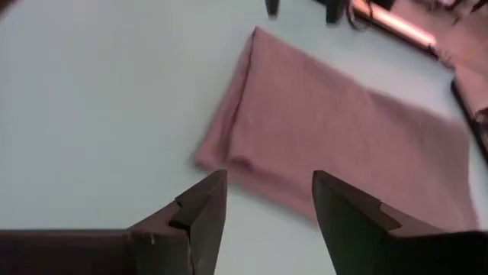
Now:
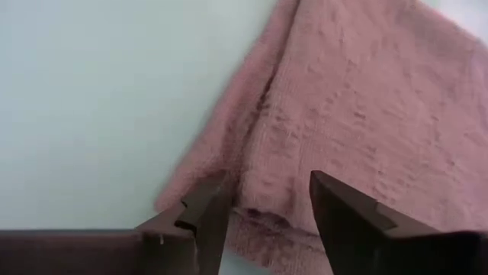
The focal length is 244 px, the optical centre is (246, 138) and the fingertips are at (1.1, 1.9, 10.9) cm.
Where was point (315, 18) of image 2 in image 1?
[259, 72]
